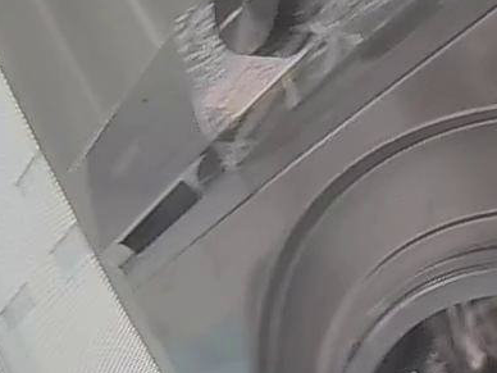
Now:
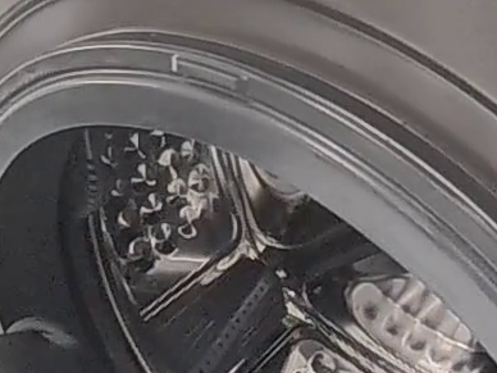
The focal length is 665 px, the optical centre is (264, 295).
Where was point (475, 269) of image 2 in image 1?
out of view
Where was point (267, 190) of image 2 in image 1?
[492, 362]
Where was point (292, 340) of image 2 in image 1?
out of view
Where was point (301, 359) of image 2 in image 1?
out of view
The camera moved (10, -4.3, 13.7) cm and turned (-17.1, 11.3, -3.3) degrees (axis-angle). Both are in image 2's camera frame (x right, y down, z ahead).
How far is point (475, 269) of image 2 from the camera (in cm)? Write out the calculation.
Same point in image 1: out of view, so can't triangulate
Estimated depth: about 13.4 cm
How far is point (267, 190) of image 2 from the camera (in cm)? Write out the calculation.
Same point in image 1: (492, 362)
Lens distortion: too large to triangulate
Estimated depth: about 58.2 cm
